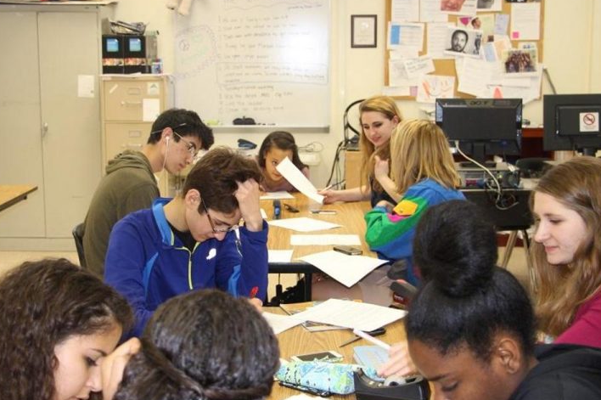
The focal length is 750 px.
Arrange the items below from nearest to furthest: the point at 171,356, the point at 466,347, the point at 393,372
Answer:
the point at 171,356 → the point at 466,347 → the point at 393,372

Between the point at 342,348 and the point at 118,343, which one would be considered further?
the point at 342,348

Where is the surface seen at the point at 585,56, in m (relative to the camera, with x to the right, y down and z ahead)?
(2.35, -1.18, 6.18)

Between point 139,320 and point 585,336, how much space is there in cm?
113

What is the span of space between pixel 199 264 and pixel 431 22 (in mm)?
4287

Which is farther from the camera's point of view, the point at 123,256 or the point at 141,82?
the point at 141,82

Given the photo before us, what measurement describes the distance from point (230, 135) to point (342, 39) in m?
1.23

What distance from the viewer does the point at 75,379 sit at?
4.27 ft

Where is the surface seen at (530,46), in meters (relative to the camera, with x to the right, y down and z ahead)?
(1.88, -1.26, 6.13)

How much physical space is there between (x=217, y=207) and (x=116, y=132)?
383 cm

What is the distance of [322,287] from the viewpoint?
11.3 feet

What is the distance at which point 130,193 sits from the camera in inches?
115

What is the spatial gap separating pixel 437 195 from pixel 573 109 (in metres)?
1.87

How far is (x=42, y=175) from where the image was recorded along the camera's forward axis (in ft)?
19.8

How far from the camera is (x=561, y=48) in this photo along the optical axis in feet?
20.2

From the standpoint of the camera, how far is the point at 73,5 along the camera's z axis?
5.79 meters

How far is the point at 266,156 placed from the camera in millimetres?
4688

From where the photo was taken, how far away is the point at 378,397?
1687 mm

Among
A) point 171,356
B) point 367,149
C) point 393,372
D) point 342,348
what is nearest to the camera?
point 171,356

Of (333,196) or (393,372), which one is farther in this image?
(333,196)

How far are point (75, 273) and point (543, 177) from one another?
48.6 inches

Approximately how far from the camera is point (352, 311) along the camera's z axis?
91.4 inches

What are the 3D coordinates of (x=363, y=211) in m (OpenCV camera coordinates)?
(0.34, 0.06, 4.08)
